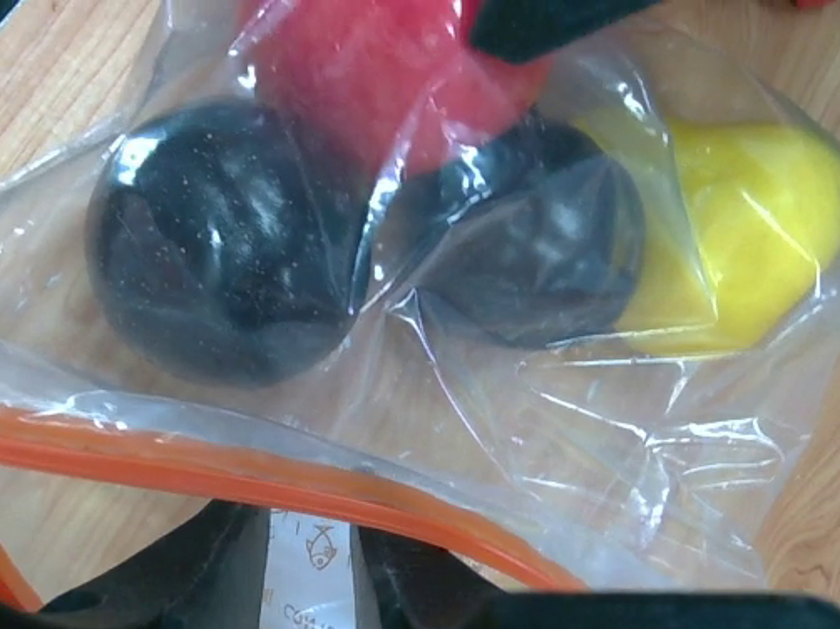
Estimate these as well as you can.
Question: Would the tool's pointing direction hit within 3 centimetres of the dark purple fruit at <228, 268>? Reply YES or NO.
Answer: NO

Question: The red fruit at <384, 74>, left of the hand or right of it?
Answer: right

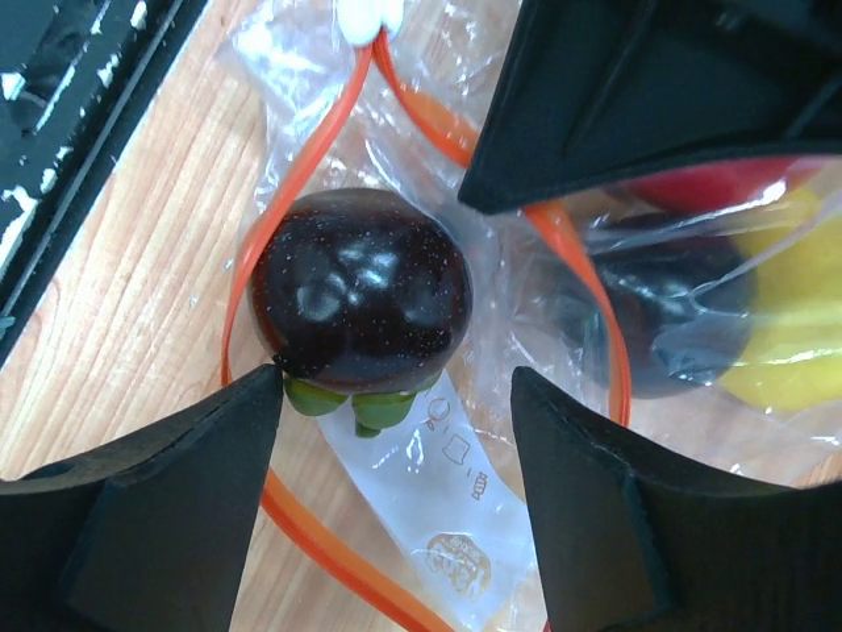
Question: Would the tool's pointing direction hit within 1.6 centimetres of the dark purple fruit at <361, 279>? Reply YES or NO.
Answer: NO

